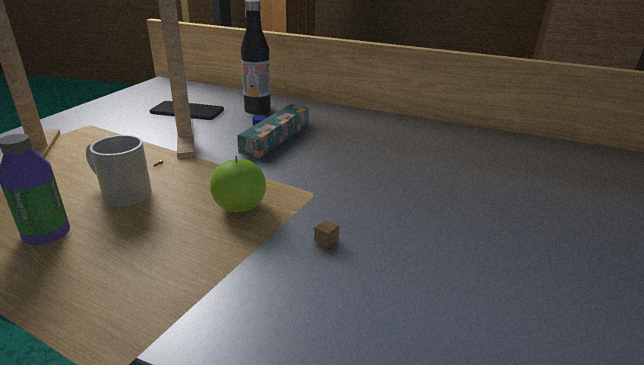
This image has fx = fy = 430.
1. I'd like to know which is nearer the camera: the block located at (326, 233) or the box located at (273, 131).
the block
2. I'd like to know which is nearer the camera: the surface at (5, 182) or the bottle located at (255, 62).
the surface at (5, 182)
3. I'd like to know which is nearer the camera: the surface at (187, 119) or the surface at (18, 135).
the surface at (18, 135)
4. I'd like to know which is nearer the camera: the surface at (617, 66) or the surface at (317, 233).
the surface at (317, 233)
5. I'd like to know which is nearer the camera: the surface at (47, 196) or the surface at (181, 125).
the surface at (47, 196)
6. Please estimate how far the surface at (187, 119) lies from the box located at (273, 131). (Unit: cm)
roughly 16.0 cm
